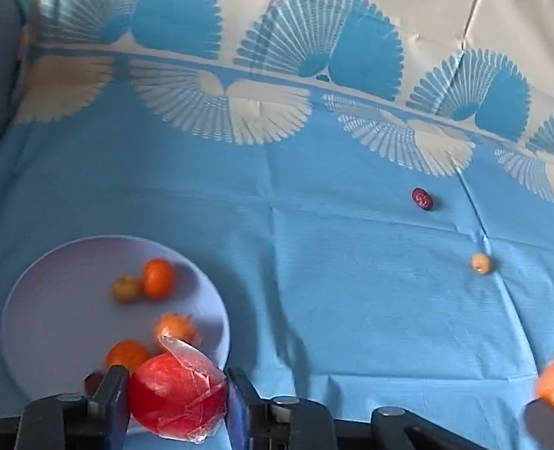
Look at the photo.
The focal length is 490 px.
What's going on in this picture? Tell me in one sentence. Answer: A black gripper is at a red item in clear wrapping by a plate of small fruits, with a few other small round items lying on a patterned cloth.
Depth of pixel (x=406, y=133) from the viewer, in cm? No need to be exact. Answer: The camera is 75 centimetres from pixel (x=406, y=133).
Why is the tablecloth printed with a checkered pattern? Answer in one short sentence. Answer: It isn't checkered; it's blue with a border of fan-like or shell-like shapes.
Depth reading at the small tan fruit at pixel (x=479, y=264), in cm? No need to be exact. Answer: The depth is 58 centimetres.
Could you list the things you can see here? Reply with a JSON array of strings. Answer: ["plate", "red item in clear wrapping", "small orange fruits", "small tan round items", "small dark red items", "black gripper", "patterned tablecloth"]
